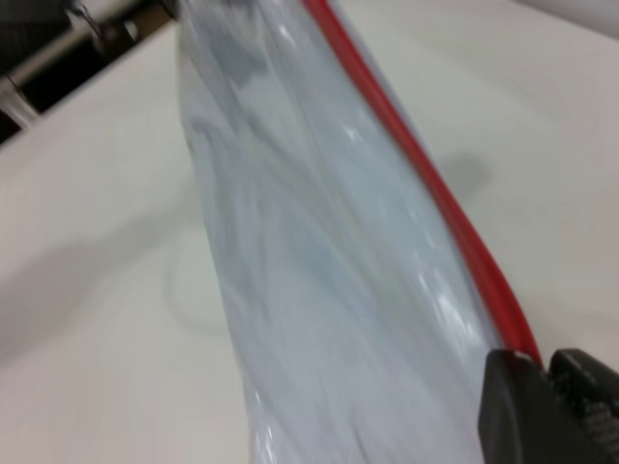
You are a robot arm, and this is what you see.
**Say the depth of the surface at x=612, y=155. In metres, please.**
Relative to the camera, the surface at x=612, y=155 sits at a depth of 0.299 m.

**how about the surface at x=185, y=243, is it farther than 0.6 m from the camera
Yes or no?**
No

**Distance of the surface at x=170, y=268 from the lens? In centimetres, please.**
From the viewpoint of this photo, the surface at x=170, y=268 is 39.6 cm away.

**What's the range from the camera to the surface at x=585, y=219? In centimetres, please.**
The z-distance from the camera to the surface at x=585, y=219 is 28.3 cm.

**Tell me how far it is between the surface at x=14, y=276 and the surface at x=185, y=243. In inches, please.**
Measured point to point, the surface at x=14, y=276 and the surface at x=185, y=243 are 6.6 in apart.

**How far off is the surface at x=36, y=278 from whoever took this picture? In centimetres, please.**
The surface at x=36, y=278 has a depth from the camera of 45.9 cm.

